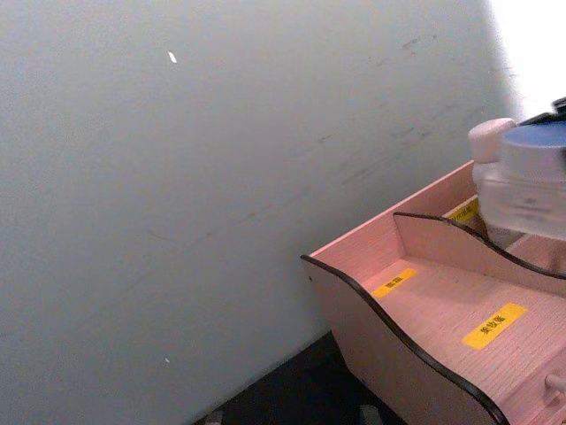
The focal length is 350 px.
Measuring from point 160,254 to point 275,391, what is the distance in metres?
0.214

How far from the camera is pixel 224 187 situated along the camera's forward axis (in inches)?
14.60

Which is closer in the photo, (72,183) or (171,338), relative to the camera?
(72,183)

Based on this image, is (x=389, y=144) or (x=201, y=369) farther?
(x=389, y=144)

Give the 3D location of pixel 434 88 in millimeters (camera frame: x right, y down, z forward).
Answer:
(194, -153, 448)

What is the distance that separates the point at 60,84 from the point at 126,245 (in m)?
0.159

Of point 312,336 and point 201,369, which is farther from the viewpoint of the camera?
point 312,336

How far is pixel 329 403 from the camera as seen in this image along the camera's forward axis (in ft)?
1.251

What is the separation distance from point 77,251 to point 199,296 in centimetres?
12.7

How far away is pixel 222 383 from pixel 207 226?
18.8cm

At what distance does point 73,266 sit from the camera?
0.330 metres

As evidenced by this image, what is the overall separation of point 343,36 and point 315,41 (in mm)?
37

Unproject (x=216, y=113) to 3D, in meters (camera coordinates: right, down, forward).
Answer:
(-0.071, -0.097, 0.360)

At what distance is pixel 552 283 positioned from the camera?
0.280 m

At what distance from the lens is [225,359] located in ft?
1.301

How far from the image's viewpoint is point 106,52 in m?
0.321

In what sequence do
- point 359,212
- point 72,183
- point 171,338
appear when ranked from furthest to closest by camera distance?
1. point 359,212
2. point 171,338
3. point 72,183

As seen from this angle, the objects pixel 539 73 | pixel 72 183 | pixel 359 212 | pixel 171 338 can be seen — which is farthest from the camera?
pixel 539 73

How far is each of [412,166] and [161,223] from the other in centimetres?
31.4

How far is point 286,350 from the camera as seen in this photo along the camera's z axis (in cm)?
43.7

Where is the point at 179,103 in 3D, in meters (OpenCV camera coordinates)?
(-0.104, -0.104, 0.347)

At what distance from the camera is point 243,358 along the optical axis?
40.7cm

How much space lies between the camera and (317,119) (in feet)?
1.307
